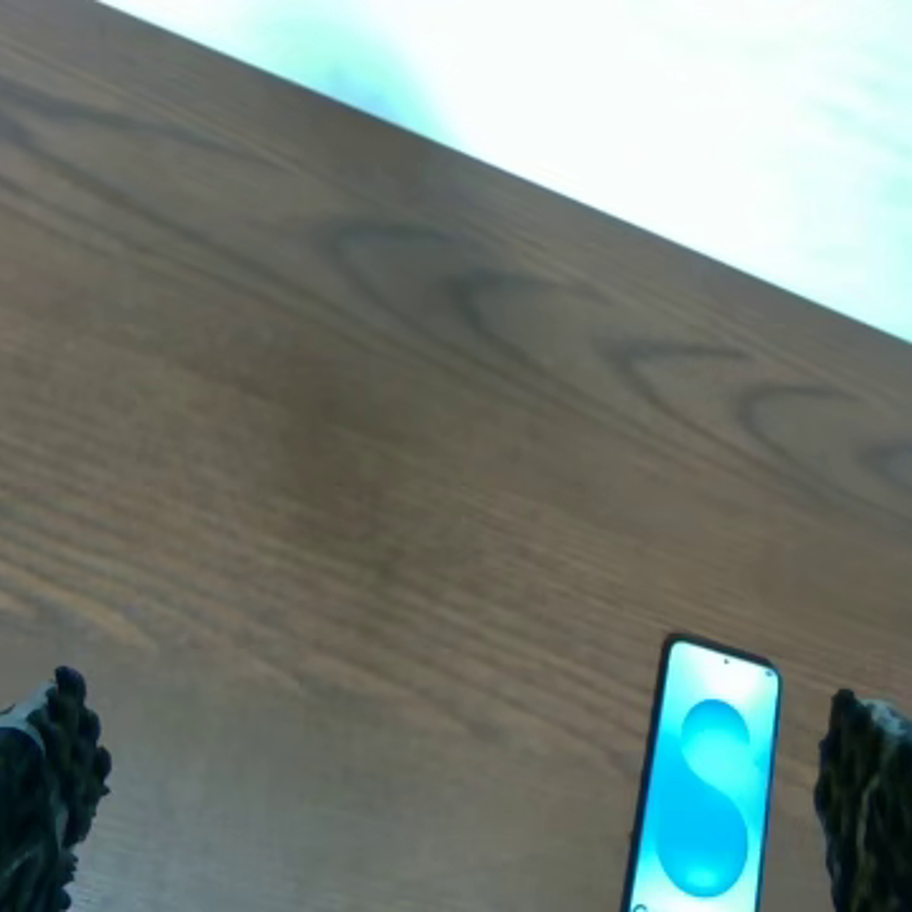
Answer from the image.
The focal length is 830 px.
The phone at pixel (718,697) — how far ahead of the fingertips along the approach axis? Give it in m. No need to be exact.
0.29m
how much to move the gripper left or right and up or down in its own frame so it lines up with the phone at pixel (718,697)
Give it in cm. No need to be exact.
right by 14cm, then down by 26cm
